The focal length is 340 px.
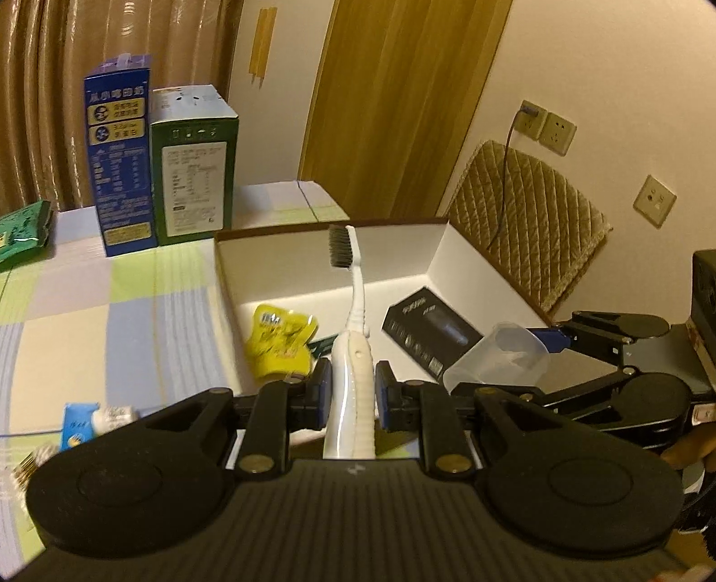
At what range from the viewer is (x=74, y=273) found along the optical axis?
14.58 inches

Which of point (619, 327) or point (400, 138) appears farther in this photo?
point (400, 138)

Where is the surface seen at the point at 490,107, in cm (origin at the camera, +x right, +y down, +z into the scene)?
(37.2, -50.9, 78.5)

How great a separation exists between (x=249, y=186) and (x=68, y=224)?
383 mm

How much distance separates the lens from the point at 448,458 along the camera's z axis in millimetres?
60

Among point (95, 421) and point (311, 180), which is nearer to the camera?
point (95, 421)

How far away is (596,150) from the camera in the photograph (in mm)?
579

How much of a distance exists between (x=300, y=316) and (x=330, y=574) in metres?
0.384

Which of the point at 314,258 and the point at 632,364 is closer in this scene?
the point at 632,364

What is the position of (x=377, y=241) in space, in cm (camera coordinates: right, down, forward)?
(2.6, -6.7, 45.1)

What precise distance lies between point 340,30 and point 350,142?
0.263 metres

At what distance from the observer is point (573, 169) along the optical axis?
2.112ft

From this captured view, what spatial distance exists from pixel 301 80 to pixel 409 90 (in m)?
0.250

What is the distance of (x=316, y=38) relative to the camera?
0.540m

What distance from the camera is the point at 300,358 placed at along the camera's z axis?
13.94 inches

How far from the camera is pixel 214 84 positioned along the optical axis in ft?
3.478

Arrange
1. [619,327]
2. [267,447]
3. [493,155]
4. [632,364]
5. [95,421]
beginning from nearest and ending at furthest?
[267,447], [632,364], [619,327], [95,421], [493,155]

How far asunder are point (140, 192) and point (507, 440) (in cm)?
49.3

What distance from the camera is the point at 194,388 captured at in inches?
12.59

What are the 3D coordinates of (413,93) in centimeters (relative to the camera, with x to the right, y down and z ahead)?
(13.2, -46.8, 69.4)

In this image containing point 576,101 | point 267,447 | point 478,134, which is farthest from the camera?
point 478,134

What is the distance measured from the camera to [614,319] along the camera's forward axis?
0.623 ft

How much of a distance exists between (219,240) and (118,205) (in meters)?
0.201
